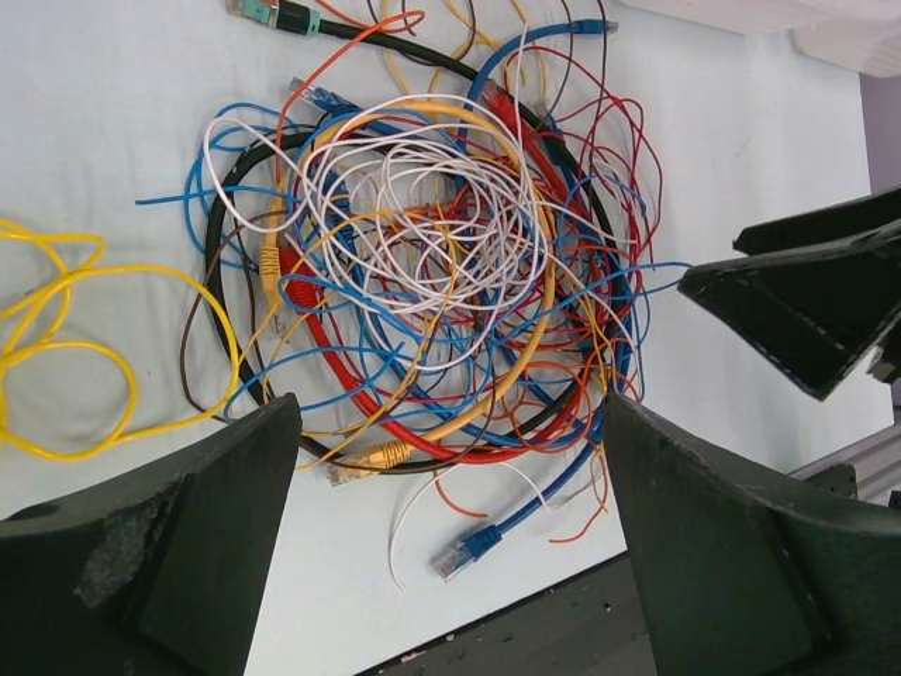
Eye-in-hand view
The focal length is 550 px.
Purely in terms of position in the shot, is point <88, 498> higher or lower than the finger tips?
In the shot, point <88, 498> appears lower than the finger tips.
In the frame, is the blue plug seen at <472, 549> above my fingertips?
No.
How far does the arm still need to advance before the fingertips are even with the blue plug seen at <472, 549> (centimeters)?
About 2.9 cm.
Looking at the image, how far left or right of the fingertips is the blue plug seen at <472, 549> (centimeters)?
Roughly 1.2 cm right.
